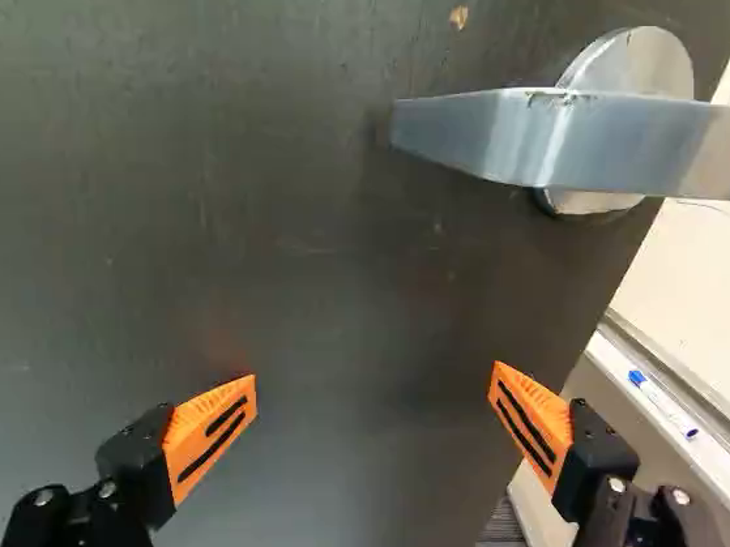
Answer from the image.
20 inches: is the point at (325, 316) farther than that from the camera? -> No.
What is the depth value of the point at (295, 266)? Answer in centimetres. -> 20.8 centimetres.
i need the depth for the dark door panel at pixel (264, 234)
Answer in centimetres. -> 19.8 centimetres.
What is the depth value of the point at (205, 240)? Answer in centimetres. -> 19.1 centimetres.
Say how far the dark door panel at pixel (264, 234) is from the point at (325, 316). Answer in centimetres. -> 7.0 centimetres.
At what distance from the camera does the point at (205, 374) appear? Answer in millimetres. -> 221 millimetres.
